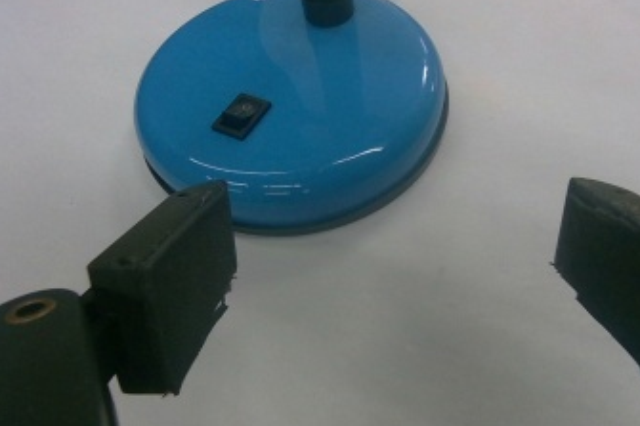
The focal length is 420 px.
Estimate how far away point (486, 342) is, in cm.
14.0
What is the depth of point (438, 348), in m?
0.139
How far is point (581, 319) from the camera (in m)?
0.143
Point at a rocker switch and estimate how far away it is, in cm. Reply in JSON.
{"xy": [241, 117], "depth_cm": 16.1}
